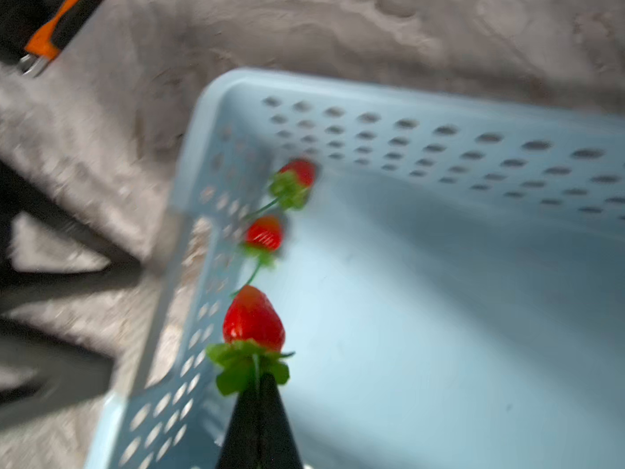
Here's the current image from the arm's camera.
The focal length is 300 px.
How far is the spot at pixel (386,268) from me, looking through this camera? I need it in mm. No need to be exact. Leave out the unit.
195
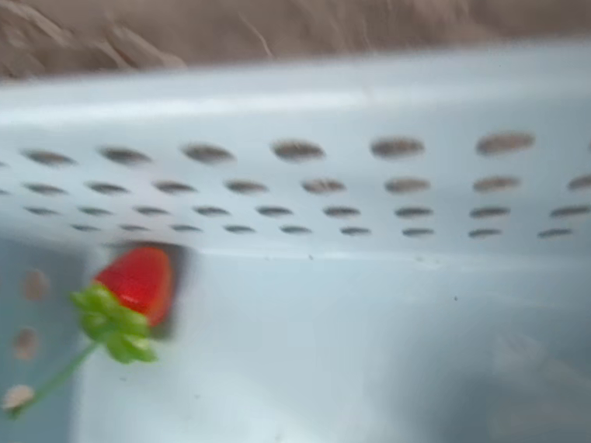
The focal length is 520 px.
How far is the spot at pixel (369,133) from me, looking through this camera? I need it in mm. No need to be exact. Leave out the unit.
77
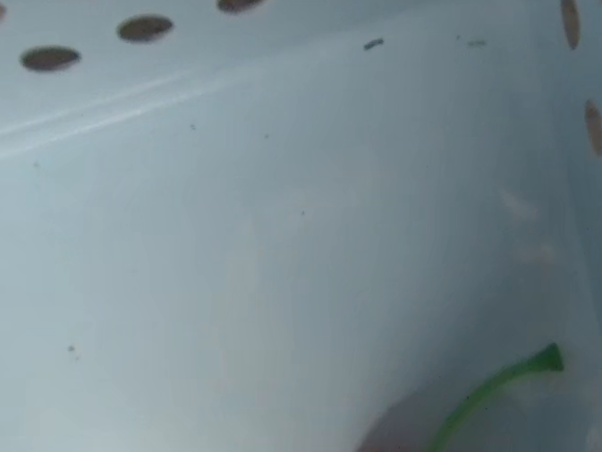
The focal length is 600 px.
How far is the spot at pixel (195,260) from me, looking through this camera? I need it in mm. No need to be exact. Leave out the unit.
118
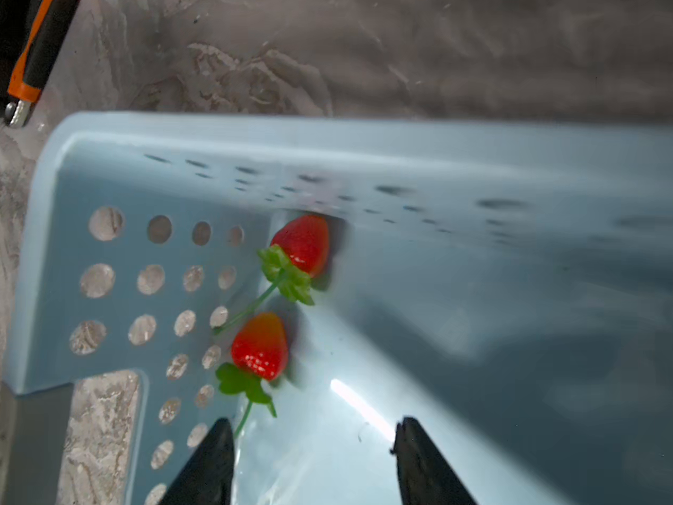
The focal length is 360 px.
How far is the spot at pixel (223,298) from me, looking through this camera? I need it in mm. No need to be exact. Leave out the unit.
137
